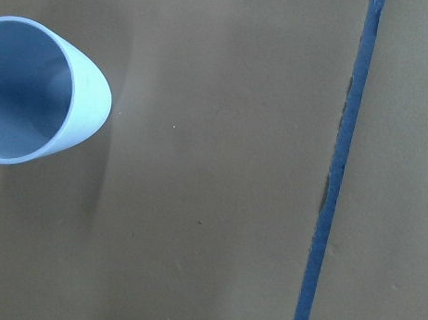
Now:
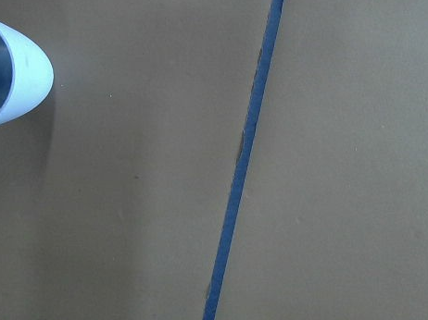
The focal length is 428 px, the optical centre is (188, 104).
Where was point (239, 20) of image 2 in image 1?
[326, 44]
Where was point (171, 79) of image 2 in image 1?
[244, 109]
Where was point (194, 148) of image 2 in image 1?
[268, 191]
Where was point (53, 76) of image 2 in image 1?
[111, 102]
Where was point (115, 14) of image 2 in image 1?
[183, 35]
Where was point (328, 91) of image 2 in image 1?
out of view
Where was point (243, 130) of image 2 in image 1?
[328, 173]
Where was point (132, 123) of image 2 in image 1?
[196, 159]
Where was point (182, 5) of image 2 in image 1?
[260, 26]
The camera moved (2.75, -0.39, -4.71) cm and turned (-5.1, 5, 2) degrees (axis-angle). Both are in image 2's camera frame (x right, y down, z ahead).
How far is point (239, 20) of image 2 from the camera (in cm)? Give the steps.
In image 1: (326, 44)
Lens distortion: small
With the camera's turn undone = (326, 44) rotated by (5.1, -5, -2) degrees = (285, 2)
Parallax in x = 285 - 239 = 46 px
Pixels from centre = 285 - 188 = 97 px
Depth = (focal length * move right - pixels from centre * move ahead) / parallax = (428 * 2.75 - 97 * (-4.71)) / 46 = (1177 - (-456.87)) / 46 = 1633.87 / 46 = 35.5 cm
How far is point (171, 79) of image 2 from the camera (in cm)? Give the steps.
In image 1: (244, 109)
Lens distortion: small
With the camera's turn undone = (244, 109) rotated by (5.1, -5, -2) degrees = (206, 70)
Parallax in x = 206 - 171 = 35 px
Pixels from centre = 206 - 188 = 18 px
Depth = (focal length * move right - pixels from centre * move ahead) / parallax = (428 * 2.75 - 18 * (-4.71)) / 35 = (1177 - (-84.78)) / 35 = 1261.78 / 35 = 36.1 cm
